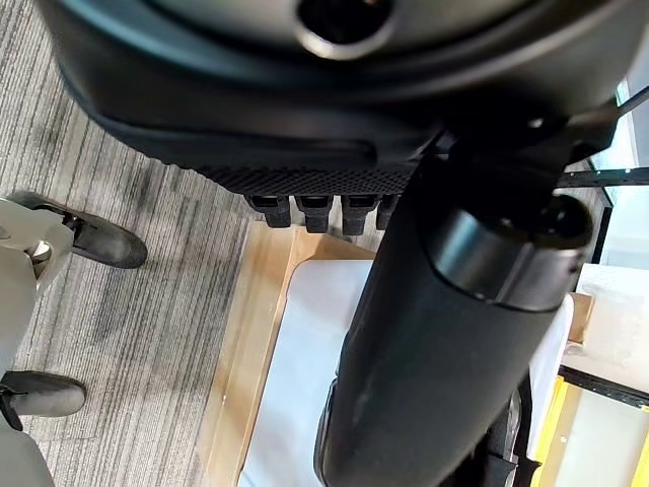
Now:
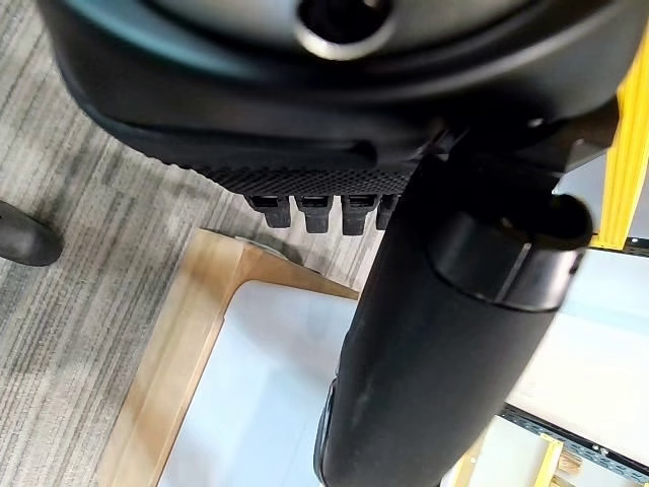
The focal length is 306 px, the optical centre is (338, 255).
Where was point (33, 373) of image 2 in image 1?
[138, 360]
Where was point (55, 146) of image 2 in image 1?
[129, 162]
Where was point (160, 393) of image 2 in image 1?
[241, 370]
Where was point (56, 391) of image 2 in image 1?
[156, 374]
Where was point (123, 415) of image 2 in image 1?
[212, 394]
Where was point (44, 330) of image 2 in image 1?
[141, 322]
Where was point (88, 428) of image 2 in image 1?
[186, 406]
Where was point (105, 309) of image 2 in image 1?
[188, 302]
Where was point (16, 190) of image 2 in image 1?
[105, 204]
